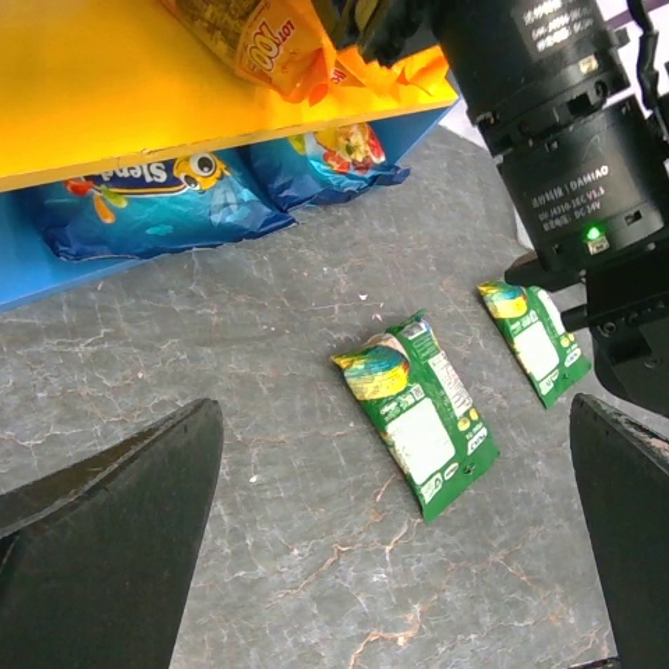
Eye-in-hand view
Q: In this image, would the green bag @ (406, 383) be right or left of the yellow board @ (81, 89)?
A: Right.
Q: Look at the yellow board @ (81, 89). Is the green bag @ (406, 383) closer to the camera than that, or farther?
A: Farther.
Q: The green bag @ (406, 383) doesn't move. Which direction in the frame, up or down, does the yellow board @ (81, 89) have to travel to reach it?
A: Down.
